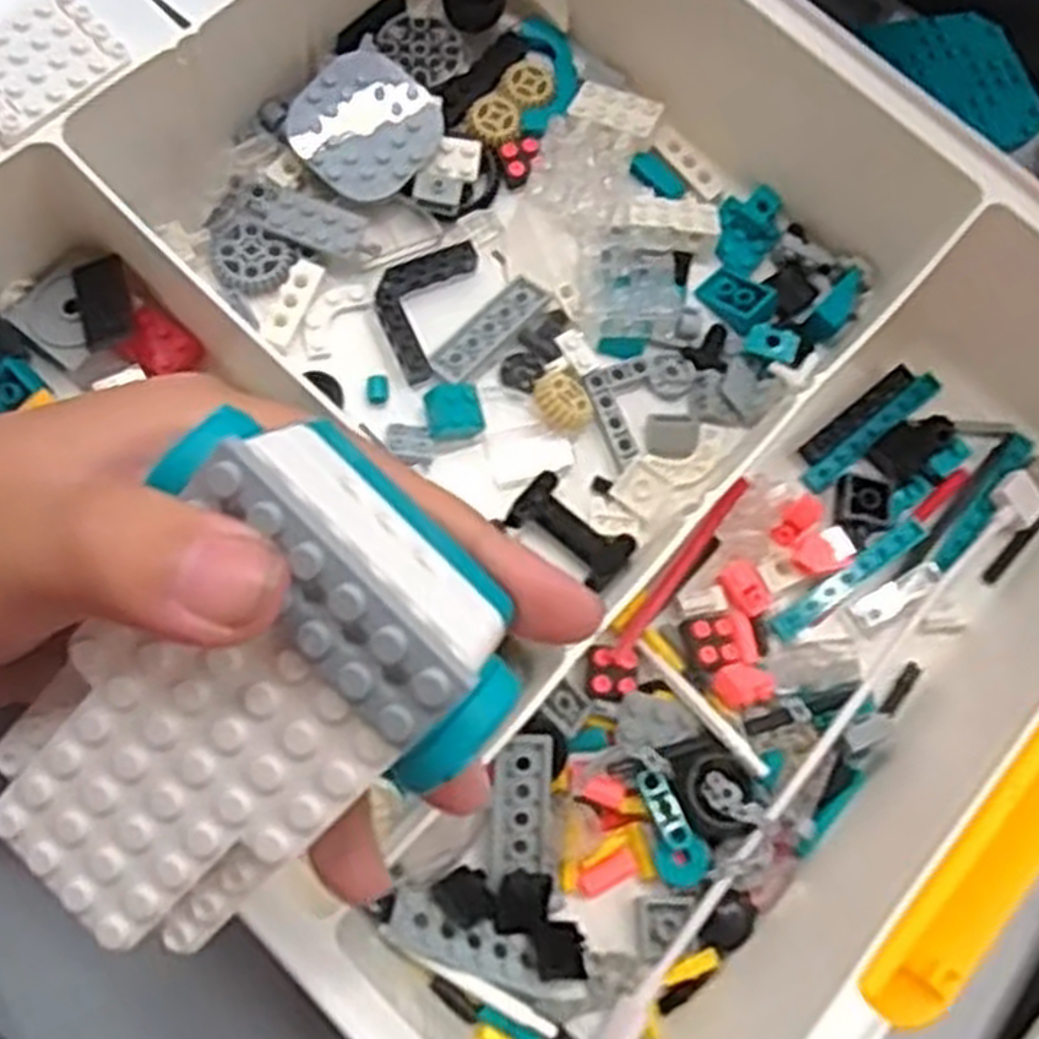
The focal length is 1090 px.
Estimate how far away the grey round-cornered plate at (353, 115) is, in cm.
38.1
